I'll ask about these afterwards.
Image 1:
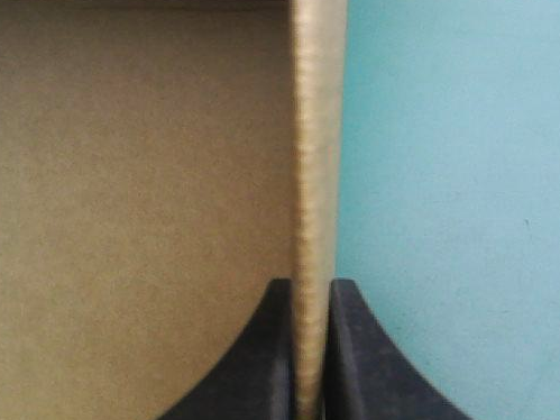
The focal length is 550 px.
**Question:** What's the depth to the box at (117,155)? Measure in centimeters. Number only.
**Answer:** 17.3

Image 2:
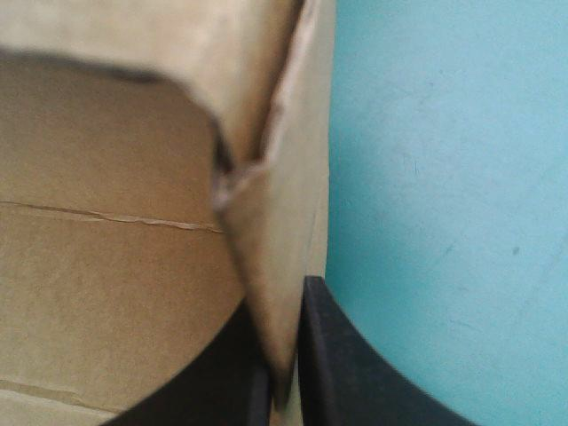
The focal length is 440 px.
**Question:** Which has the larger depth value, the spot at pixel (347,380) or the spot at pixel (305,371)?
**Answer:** spot at pixel (305,371)

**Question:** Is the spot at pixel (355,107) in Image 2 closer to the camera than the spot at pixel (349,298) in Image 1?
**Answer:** no

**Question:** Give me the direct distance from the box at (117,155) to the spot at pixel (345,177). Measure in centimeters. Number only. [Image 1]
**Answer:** 28.1

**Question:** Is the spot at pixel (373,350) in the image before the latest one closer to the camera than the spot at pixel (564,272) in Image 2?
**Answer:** yes

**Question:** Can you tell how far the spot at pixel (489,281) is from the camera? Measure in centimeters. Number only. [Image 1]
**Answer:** 38.0

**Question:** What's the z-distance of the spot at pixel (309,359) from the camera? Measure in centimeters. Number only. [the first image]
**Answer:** 9.4

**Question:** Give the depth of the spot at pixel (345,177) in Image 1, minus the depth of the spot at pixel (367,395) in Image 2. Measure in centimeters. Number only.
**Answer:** 36.8

